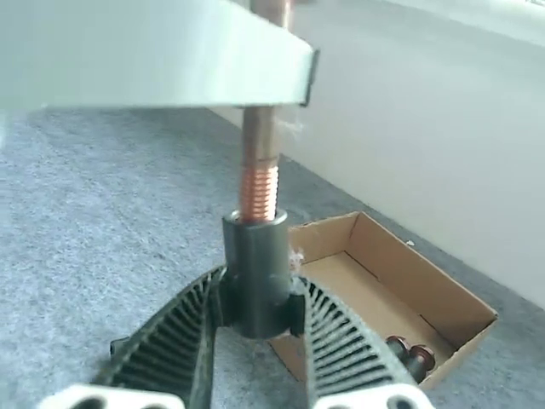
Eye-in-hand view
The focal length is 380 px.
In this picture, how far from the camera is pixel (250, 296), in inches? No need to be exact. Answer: Approx. 4 inches
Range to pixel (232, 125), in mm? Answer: Approx. 658 millimetres
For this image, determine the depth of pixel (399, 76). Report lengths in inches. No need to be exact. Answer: Approx. 18 inches
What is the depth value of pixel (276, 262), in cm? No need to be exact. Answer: Approx. 10 centimetres
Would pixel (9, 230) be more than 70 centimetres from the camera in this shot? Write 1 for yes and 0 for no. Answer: 0
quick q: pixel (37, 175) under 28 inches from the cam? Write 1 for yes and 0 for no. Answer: 1
